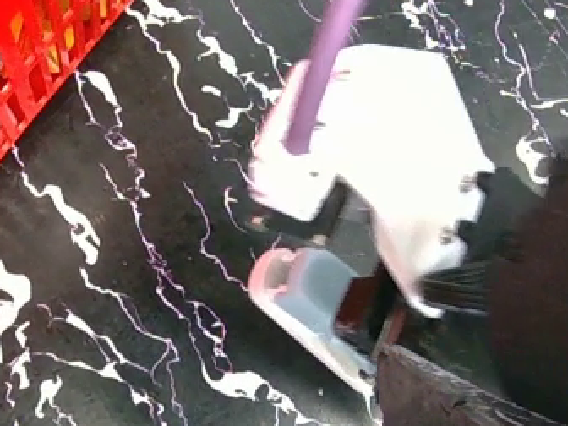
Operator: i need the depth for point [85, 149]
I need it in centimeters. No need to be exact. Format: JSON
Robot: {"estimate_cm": 37}
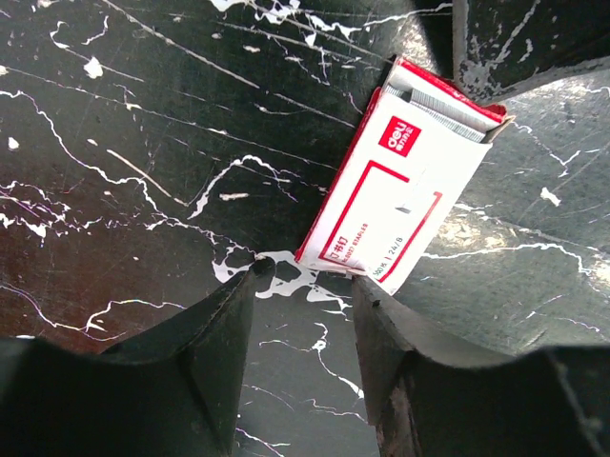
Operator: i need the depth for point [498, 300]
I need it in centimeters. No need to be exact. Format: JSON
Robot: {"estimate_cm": 15}
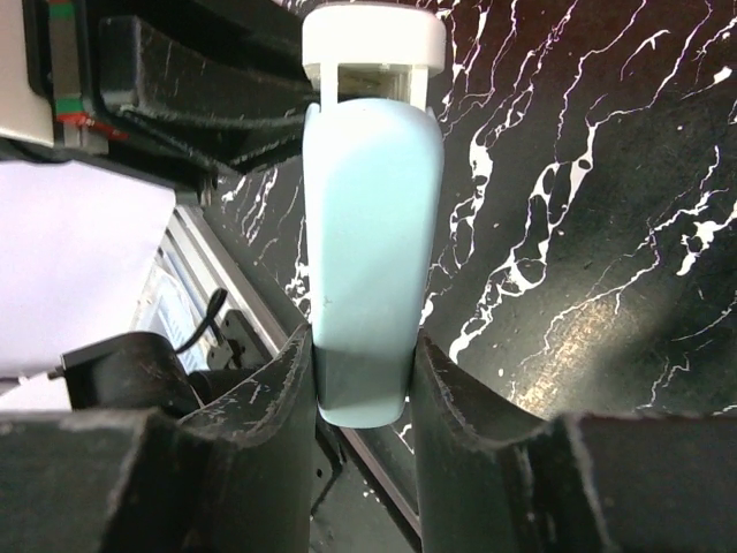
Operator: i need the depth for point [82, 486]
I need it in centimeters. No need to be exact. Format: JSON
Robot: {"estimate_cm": 3}
